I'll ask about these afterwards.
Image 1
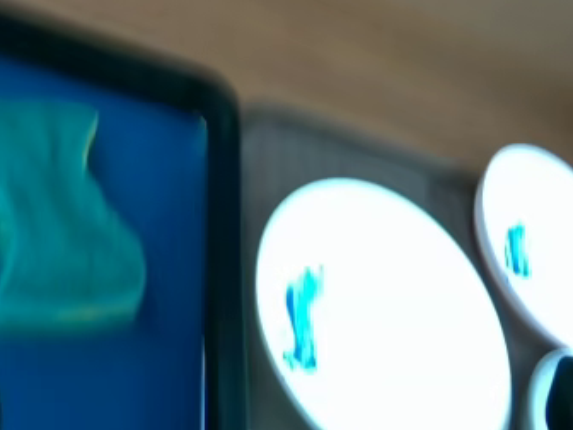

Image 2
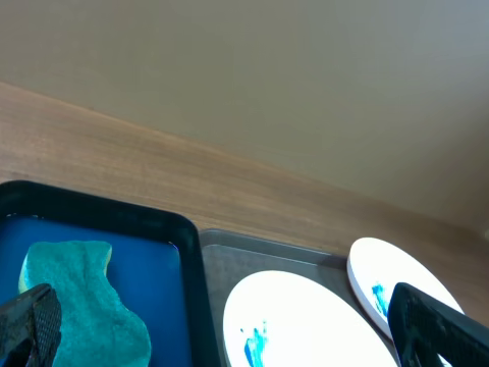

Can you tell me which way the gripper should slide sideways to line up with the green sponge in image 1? Left
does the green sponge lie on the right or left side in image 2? Left
